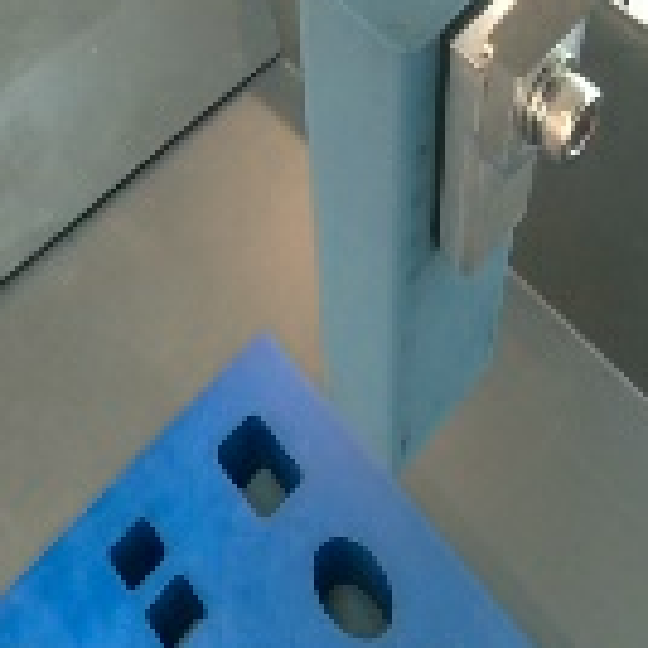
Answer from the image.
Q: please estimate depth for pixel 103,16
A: approximately 54.4 cm
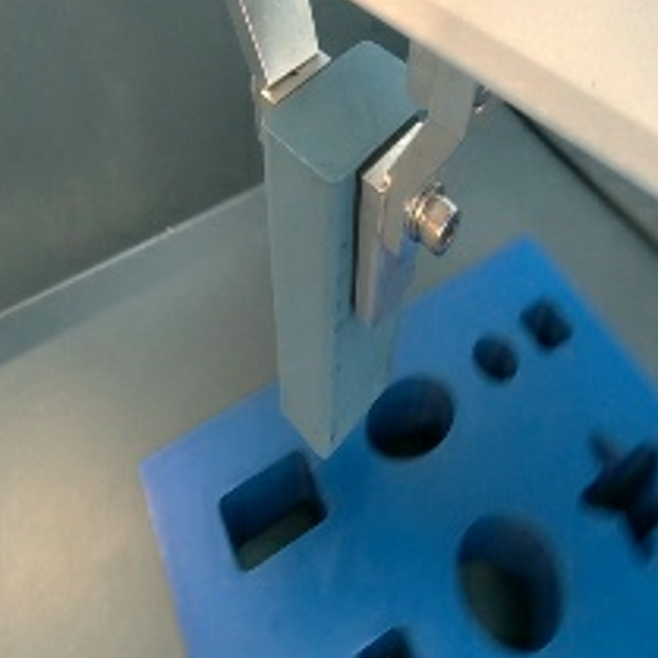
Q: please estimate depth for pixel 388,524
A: approximately 20.6 cm
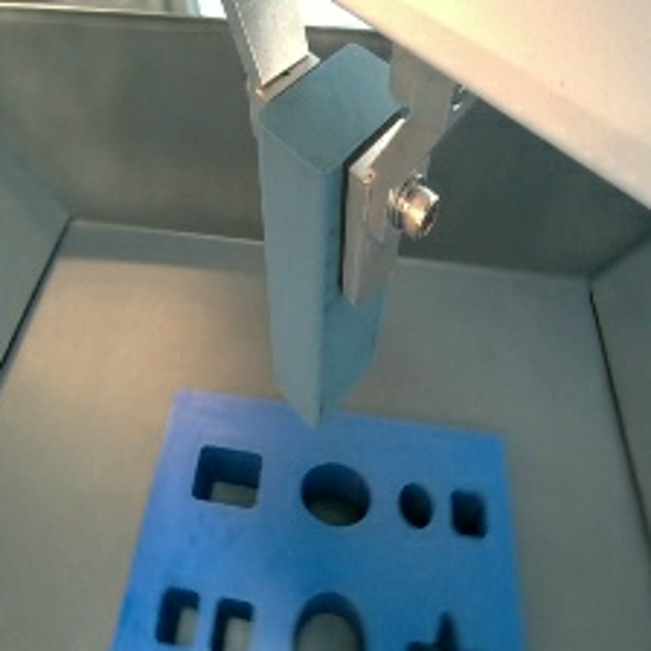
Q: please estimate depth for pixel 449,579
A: approximately 26.9 cm
